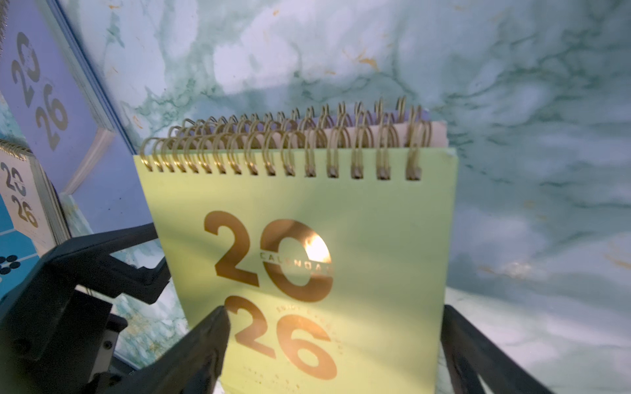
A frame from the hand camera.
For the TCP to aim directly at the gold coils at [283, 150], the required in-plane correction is 1.7 centimetres to the left and 6.4 centimetres up.
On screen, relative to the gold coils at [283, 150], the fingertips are lower.
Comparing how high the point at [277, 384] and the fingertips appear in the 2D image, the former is lower.
